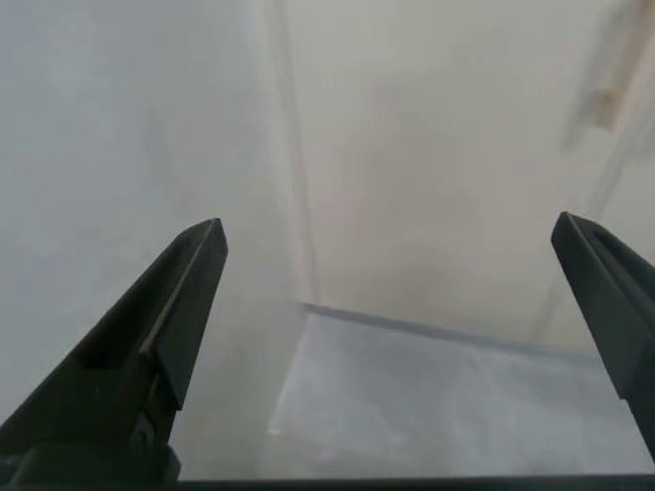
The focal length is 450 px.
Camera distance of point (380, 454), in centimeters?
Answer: Approximately 75.6 centimeters.
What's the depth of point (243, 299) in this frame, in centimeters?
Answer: It's 60.2 centimeters away.
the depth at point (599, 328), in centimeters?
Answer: That's 11.2 centimeters.
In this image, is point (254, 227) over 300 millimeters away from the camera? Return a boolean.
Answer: True
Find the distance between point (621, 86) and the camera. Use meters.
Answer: It's roughly 0.410 meters from the lens.
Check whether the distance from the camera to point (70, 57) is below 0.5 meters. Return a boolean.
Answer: True
